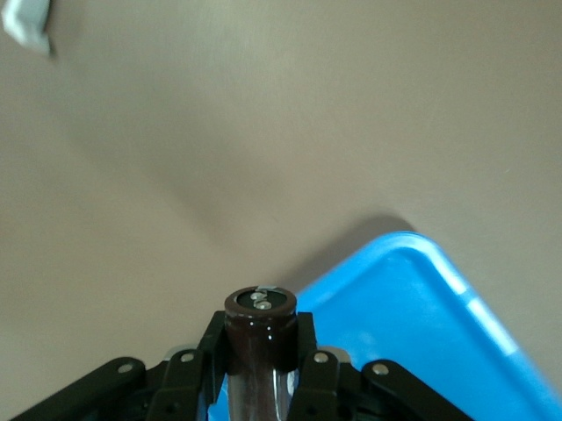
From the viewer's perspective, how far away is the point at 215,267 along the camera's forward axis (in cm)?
31.7

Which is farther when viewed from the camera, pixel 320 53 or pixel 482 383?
pixel 482 383

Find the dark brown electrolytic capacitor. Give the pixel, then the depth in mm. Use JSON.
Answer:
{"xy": [260, 303], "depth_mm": 134}

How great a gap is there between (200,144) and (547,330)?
0.34 m

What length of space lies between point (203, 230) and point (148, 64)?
6.01 inches

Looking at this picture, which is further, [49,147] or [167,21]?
[49,147]

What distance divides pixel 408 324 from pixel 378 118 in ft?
0.60

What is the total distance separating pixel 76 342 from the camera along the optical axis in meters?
0.34

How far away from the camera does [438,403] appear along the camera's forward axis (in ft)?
0.31

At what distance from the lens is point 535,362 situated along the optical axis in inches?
11.71

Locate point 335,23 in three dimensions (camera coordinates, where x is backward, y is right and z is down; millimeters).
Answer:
(-273, 41, -154)

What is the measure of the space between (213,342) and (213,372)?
11 mm

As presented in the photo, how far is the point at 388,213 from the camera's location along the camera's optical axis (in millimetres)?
292

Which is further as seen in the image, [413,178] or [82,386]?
[413,178]

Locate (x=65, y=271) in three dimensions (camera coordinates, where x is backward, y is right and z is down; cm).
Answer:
(-33.3, -21.6, 5.7)

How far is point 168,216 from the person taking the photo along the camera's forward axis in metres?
0.31

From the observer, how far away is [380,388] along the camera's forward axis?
10.1 cm

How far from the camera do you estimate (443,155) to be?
0.916 feet
